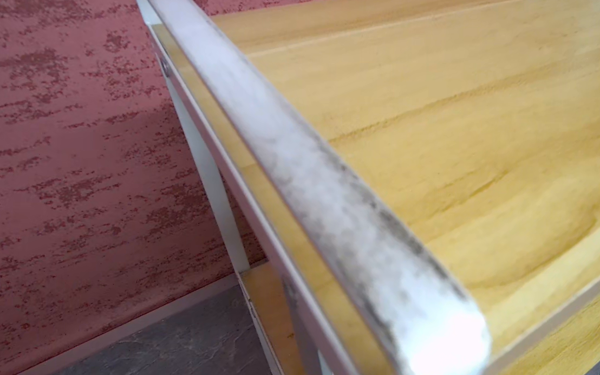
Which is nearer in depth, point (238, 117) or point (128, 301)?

point (238, 117)

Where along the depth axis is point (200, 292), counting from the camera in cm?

49.8

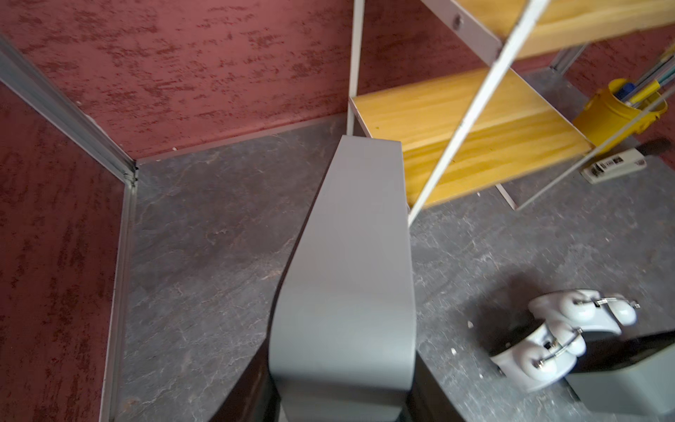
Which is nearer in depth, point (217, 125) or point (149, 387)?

point (149, 387)

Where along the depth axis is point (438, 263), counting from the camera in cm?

41.6

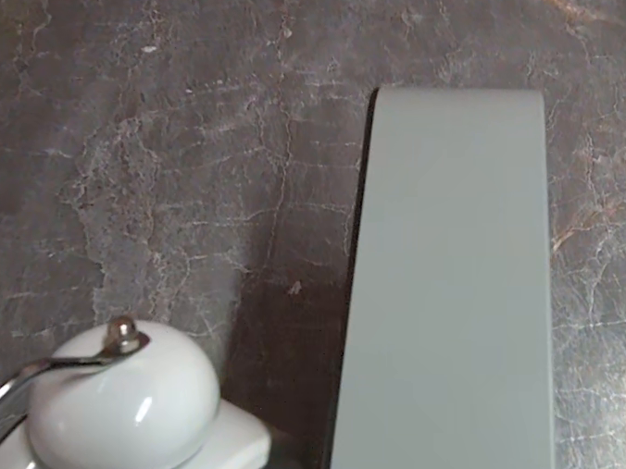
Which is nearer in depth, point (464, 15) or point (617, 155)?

point (617, 155)

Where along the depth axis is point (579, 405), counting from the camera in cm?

20.8

